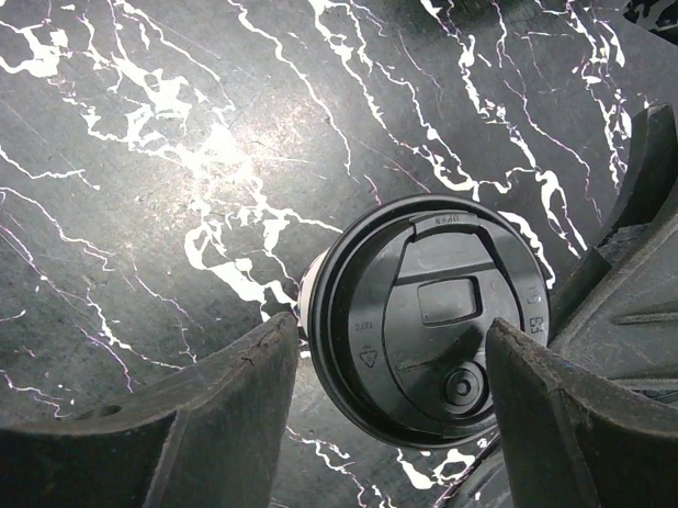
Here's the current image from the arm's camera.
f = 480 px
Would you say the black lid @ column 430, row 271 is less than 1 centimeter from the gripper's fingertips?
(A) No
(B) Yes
A
